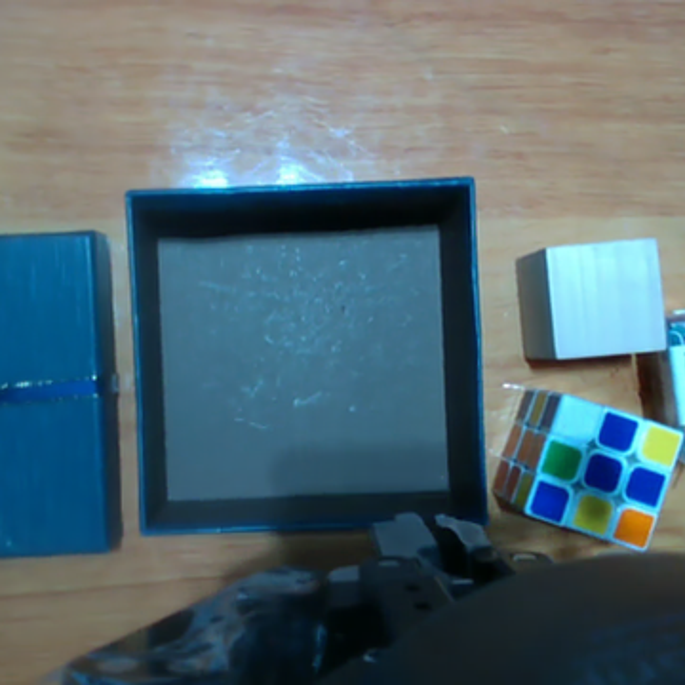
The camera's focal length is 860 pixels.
Printing this photo line by line beginning at the top, would the block at (x=588, y=284) start printing earlier than the cube at (x=583, y=474)?
Options: no | yes
yes
If this photo were flipped left-to-right, on which side would the block at (x=588, y=284) appear, left or right?
Options: left | right
left
